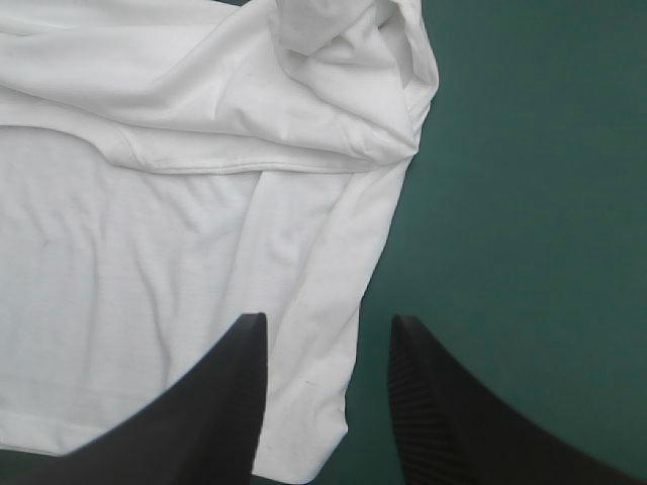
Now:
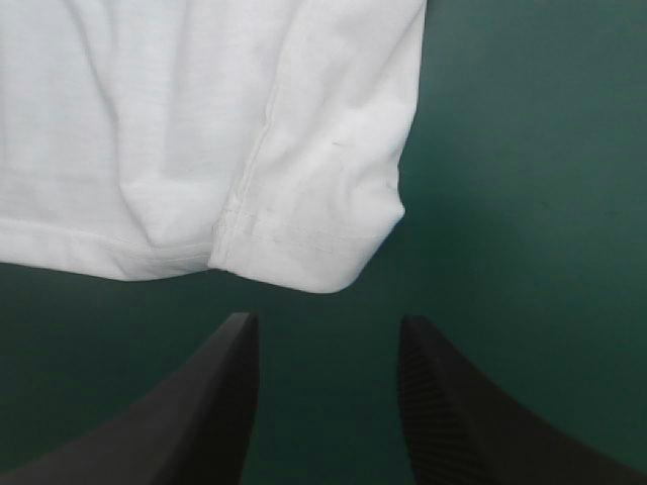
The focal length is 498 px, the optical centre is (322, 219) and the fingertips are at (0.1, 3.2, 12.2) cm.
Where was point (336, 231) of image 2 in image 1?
[306, 442]
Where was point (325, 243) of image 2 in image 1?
[299, 449]
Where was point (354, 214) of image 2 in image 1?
[317, 431]
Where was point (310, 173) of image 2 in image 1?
[292, 402]
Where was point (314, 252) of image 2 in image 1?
[292, 455]
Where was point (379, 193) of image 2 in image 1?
[333, 416]
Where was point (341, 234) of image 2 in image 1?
[309, 444]
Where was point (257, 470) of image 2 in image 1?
out of view
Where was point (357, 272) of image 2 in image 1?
[317, 471]
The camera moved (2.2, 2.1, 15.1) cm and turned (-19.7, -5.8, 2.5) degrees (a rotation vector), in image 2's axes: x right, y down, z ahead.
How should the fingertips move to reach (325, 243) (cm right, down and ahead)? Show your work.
Same point in image 1: (299, 449)
Lens distortion: small
Corrected for the turn = (299, 449) rotated by (19.7, 5.8, -2.5) degrees = (355, 263)
Disparity in x = 355 - 325 = 30 px
Pixels from centre = 355 - 322 = 33 px
Depth = (focal length × move right - pixels from centre × move ahead) / disparity = (498 × 2.2 - 33 × 15.1) / 30 = (1095.6 - 498.3) / 30 = 597.3 / 30 = 19.9 cm
Right of the camera = (x - centre x) × depth / focal length = (325 - 322) × 19.9 / 498 = 0.1 cm
Down from the camera = (y - centre y) × depth / focal length = (243 - 219) × 19.9 / 498 = 1.0 cm
Offset = (right, down, depth) - fingertips = (0.1, 1.0, 19.9) - (0.1, 3.2, 12.2) = (0.0, -2.2, 7.7) cm
Between the fingers? no
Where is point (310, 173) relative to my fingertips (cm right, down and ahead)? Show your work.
Same point in image 1: (292, 402)
Lens distortion: small
Corrected for the turn = (292, 402) rotated by (19.7, 5.8, -2.5) degrees = (347, 223)
Disparity in y = 223 - 173 = 50 px
Pixels from centre = 223 - 219 = 4 px
Depth = (focal length × move down - pixels from centre × move ahead) / disparity = (498 × 2.1 - 4 × 15.1) / 50 = (1045.8 - 60.4) / 50 = 985.4 / 50 = 19.7 cm
Right of the camera = (x - centre x) × depth / focal length = (310 - 322) × 19.7 / 498 = -0.5 cm
Down from the camera = (y - centre y) × depth / focal length = (173 - 219) × 19.7 / 498 = -1.8 cm
Offset = (right, down, depth) - fingertips = (-0.5, -1.8, 19.7) - (0.1, 3.2, 12.2) = (-0.6, -5.0, 7.5) cm
Between the fingers? no
